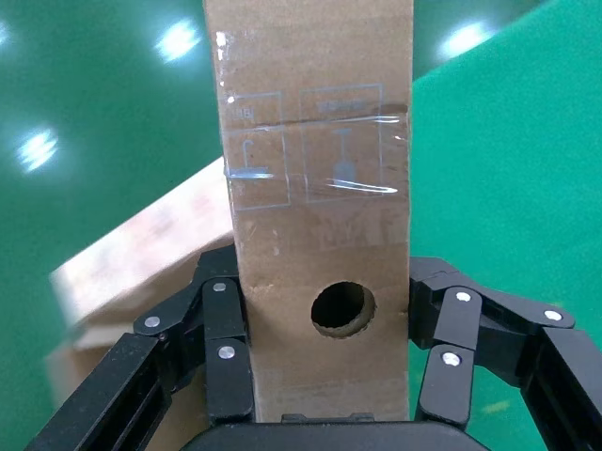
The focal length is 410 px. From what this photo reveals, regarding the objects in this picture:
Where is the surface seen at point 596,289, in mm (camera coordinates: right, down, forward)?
(370, 81, 530)

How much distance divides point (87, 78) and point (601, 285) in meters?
0.783

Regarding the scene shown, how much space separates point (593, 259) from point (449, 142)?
0.759 feet

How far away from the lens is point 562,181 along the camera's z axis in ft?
1.779

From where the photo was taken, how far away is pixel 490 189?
55.5cm

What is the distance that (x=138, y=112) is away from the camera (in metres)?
0.608

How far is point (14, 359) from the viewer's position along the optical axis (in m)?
0.573

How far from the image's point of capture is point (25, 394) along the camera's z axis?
564mm

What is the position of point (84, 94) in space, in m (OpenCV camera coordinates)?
(-0.342, -0.207, 0.625)

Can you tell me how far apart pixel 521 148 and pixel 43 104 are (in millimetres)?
714

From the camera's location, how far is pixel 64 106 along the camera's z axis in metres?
0.629

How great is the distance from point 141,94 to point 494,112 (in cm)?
50.6

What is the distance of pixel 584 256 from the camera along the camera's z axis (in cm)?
53.4

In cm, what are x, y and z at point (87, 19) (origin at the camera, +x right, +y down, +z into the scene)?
(-34.6, -33.6, 64.4)

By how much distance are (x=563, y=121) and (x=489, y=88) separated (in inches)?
3.99

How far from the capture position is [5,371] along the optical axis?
572 mm

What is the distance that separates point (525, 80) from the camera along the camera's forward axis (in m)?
0.560

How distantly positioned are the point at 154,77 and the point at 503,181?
20.52 inches
